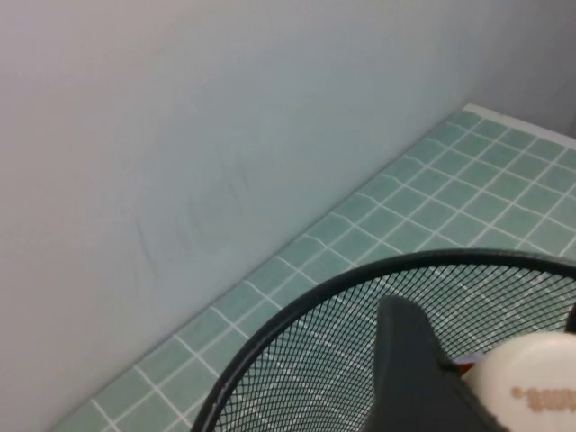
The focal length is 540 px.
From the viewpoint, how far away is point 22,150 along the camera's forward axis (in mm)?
366

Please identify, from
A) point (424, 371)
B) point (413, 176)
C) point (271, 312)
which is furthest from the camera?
point (413, 176)

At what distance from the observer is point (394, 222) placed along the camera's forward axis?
652 mm

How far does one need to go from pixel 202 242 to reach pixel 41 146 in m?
0.200

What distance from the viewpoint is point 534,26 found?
836 millimetres

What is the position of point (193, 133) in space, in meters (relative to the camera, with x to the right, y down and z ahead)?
(-0.079, -0.077, 0.467)

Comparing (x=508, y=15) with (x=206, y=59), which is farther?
(x=508, y=15)

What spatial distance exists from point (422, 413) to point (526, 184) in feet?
2.188

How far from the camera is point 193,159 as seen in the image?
18.92 inches

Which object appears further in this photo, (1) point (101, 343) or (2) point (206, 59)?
(1) point (101, 343)

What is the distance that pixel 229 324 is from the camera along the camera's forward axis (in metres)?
0.579

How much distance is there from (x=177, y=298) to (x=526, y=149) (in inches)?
19.08

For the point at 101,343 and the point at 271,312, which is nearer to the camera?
the point at 101,343

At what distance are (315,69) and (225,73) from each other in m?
0.113

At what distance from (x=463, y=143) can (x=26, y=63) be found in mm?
569

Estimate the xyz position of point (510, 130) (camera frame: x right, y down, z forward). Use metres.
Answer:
(0.307, -0.127, 0.746)

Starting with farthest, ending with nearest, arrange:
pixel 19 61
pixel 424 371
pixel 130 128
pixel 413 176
1. pixel 413 176
2. pixel 130 128
3. pixel 19 61
4. pixel 424 371

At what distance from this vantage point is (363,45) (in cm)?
56.8

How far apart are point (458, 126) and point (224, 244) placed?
1.320 feet

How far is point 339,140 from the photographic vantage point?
2.040 feet

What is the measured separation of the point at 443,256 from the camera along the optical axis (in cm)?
27.2

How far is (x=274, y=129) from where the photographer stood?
53.6 centimetres

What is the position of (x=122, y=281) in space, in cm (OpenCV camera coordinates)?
(-14.5, 5.2, 48.9)
